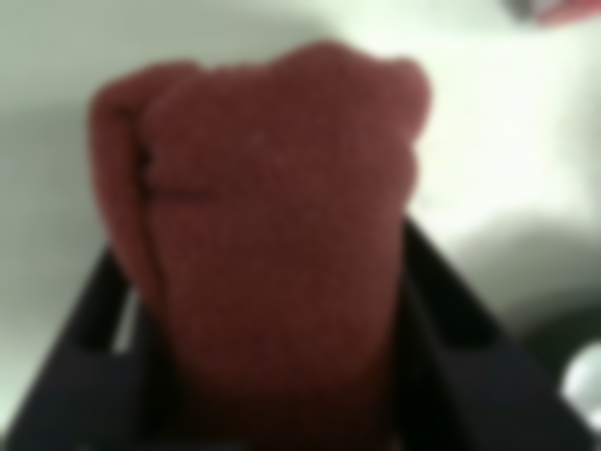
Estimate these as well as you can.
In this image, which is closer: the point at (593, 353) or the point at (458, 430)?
the point at (458, 430)
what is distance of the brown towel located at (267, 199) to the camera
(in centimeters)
about 8.3cm
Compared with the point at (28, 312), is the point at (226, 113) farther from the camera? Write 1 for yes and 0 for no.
0
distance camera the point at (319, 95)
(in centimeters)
about 8.5cm
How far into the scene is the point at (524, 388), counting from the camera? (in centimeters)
about 8.5cm
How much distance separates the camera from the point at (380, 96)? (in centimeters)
about 8.9cm
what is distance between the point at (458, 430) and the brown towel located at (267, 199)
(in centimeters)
about 4.4cm
